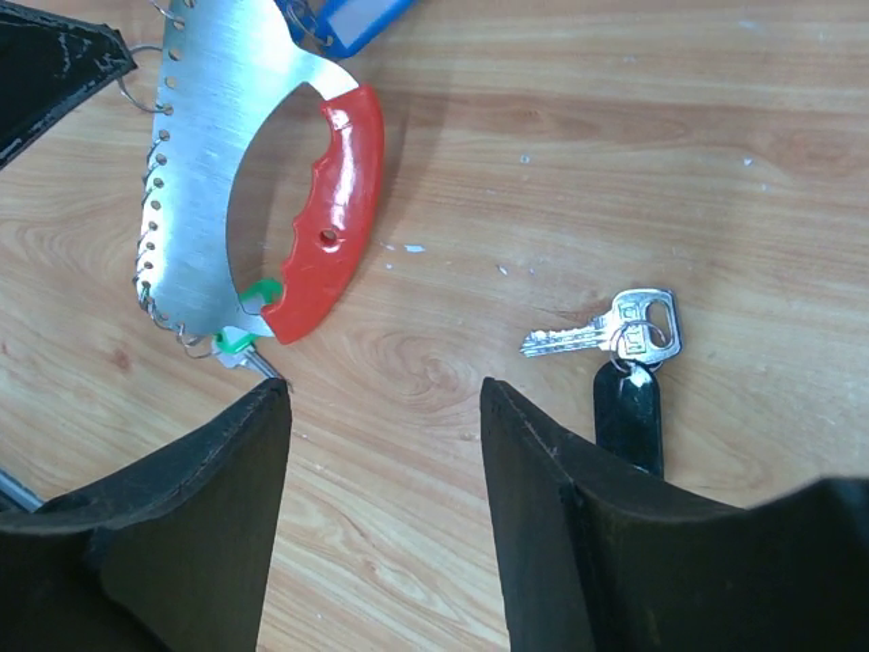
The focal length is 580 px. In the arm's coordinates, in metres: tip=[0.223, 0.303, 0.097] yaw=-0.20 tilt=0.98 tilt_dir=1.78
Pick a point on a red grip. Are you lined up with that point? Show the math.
Red grip: pixel (333, 223)
Spot straight below the gripper: (484, 368)
Gap right in the image ~ -0.049 m
Gap up in the image ~ 0.055 m
Image right, in the arm's axes = (cos(yaw), sin(yaw)) = (cos(-0.20), sin(-0.20)) = (0.980, -0.199)
Image up, in the arm's axes = (-sin(yaw), cos(yaw)) = (0.199, 0.980)
Move = gap right * image right + gap up * image up = -0.049 * (0.980, -0.199) + 0.055 * (0.199, 0.980) = (-0.037, 0.064) m
Goal = tip + move = (0.223, 0.303) + (-0.037, 0.064) = (0.186, 0.367) m
Distance to move = sqrt((-0.037)**2 + 0.064**2) = 0.074 m
Lined up (within 0.02 m)? 0.074 >= 0.02, so no
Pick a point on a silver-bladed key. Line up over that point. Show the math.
Silver-bladed key: pixel (617, 329)
Spot straight below the gripper: (484, 368)
Gap right in the image ~ 0.048 m
Gap up in the image ~ 0.015 m
Image right, in the arm's axes = (cos(yaw), sin(yaw)) = (cos(-0.20), sin(-0.20)) = (0.980, -0.199)
Image up, in the arm's axes = (-sin(yaw), cos(yaw)) = (0.199, 0.980)
Move = gap right * image right + gap up * image up = 0.048 * (0.980, -0.199) + 0.015 * (0.199, 0.980) = (0.050, 0.005) m
Goal = tip + move = (0.223, 0.303) + (0.050, 0.005) = (0.273, 0.308) m
Distance to move = sqrt(0.050**2 + 0.005**2) = 0.050 m
Already lined up (within 0.02 m)? 0.050 >= 0.02, so no
